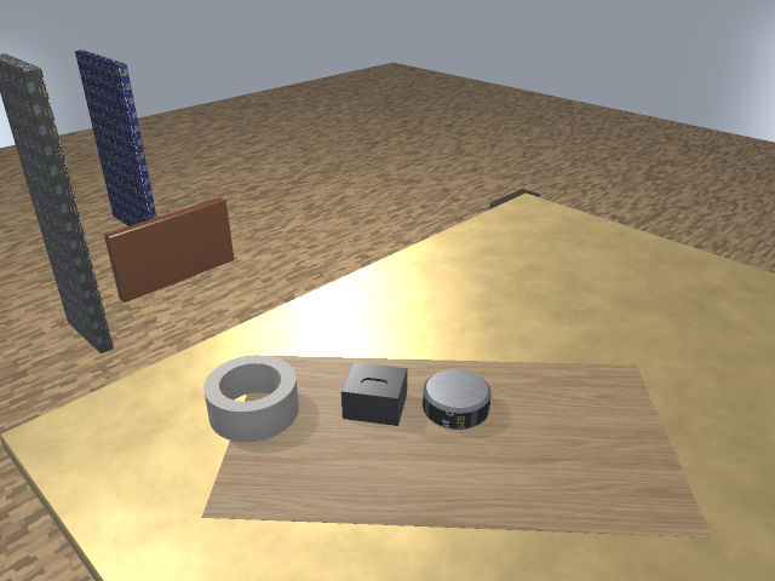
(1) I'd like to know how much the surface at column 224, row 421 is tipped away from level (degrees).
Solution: 90
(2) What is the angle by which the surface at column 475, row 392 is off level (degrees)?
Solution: 0
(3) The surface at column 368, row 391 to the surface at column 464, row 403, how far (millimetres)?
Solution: 118
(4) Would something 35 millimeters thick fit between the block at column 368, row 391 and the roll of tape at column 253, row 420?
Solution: yes
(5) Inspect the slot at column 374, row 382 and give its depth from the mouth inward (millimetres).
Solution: 4
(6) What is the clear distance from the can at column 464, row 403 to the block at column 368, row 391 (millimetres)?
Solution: 24
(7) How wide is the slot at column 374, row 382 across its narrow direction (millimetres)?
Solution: 18
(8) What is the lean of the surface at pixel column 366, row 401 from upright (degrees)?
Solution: 1
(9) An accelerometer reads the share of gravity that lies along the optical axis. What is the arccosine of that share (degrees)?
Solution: 60
